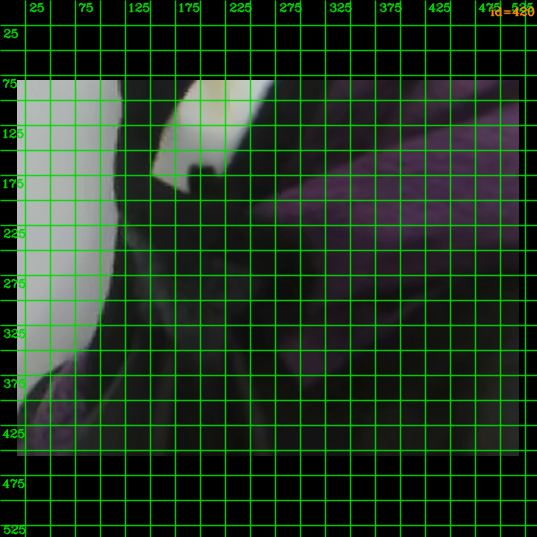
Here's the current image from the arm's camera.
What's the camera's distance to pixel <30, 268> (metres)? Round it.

0.14

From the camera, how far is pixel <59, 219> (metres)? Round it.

0.13

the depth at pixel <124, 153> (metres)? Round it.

0.13

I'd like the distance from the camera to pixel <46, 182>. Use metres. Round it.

0.13

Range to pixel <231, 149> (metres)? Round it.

0.14

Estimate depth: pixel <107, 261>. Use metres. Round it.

0.13

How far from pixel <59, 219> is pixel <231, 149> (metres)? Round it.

0.03

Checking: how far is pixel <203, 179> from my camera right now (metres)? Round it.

0.14

